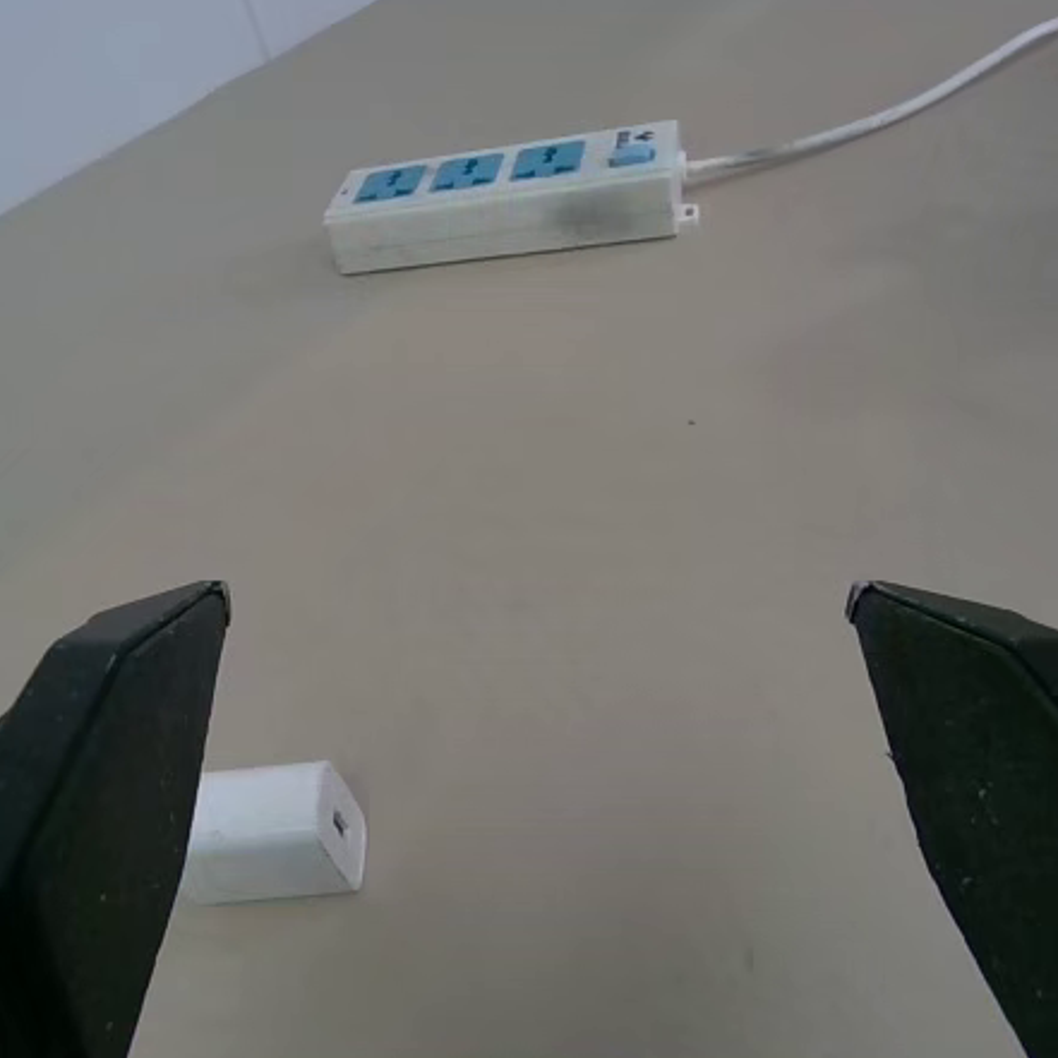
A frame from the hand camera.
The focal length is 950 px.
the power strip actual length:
0.156 m
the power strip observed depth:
0.393 m
